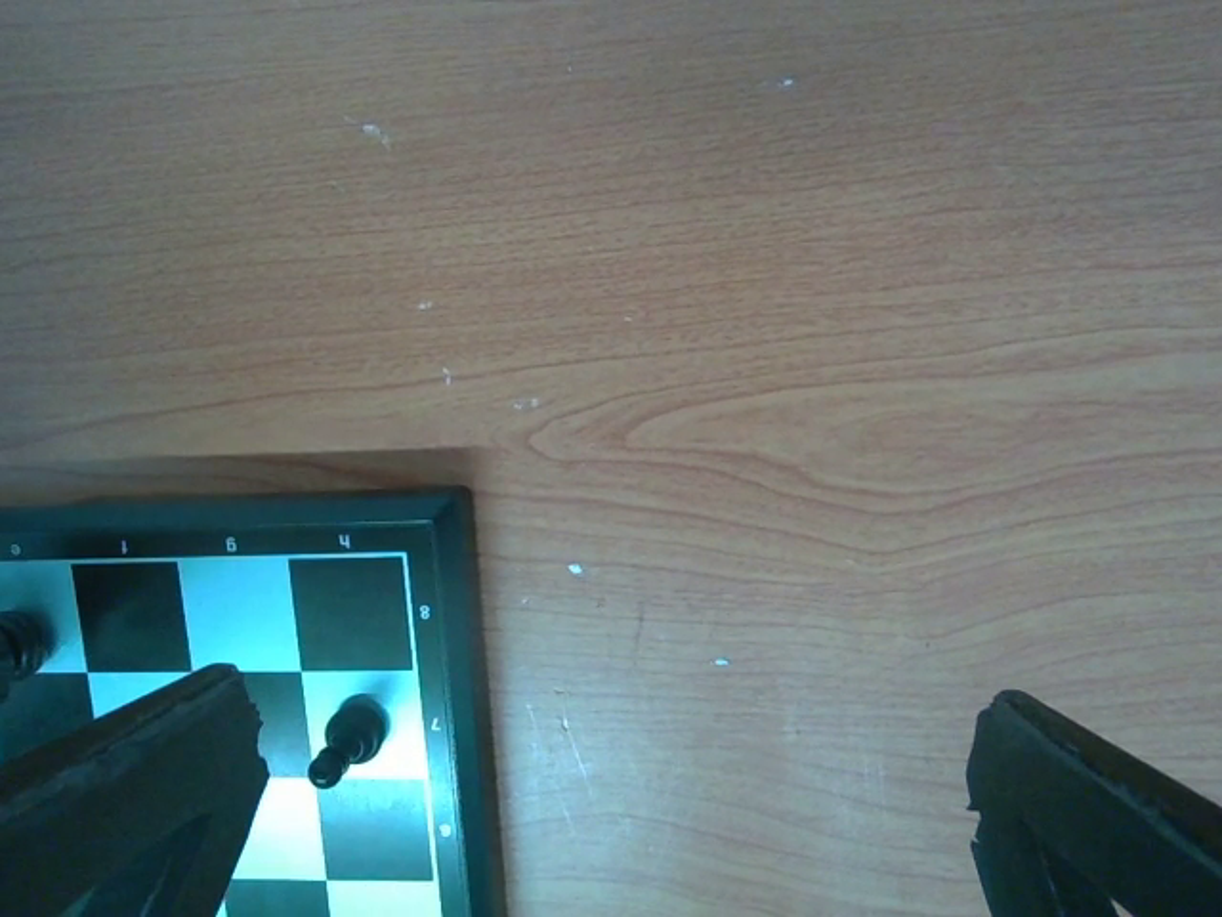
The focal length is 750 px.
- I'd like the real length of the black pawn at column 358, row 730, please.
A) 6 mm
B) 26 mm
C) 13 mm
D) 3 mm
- B)
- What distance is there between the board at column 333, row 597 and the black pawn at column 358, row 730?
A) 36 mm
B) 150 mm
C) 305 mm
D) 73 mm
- A)
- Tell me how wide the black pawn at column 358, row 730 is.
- 14 mm.
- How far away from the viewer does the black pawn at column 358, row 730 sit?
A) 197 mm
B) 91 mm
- A)
